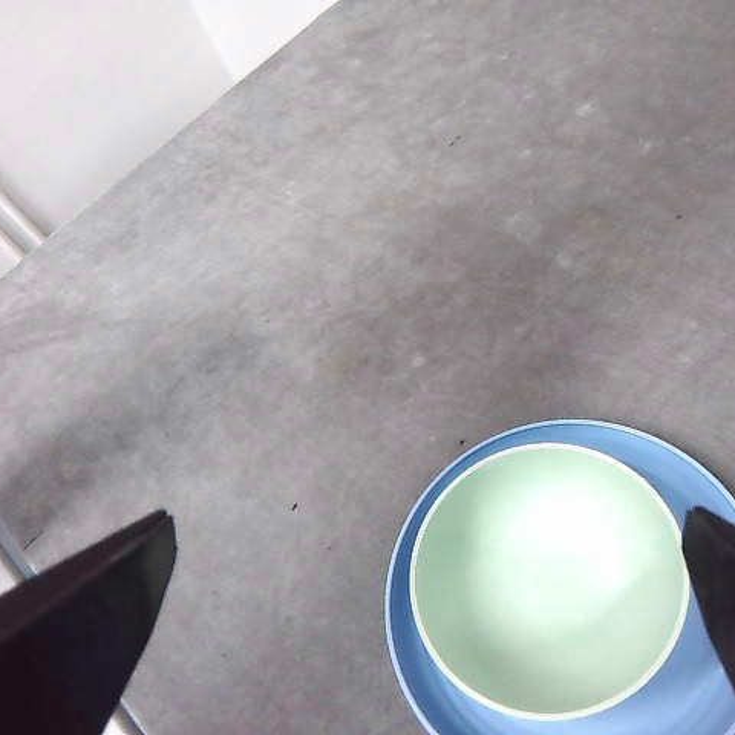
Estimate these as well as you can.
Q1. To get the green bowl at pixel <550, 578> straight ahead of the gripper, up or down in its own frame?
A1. down

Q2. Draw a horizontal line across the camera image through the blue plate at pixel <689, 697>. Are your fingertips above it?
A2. yes

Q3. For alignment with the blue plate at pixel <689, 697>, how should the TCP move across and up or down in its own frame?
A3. right: 12.7 cm, down: 20.2 cm

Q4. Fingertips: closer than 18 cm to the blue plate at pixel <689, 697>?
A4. no

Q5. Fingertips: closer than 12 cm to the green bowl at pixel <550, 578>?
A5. no

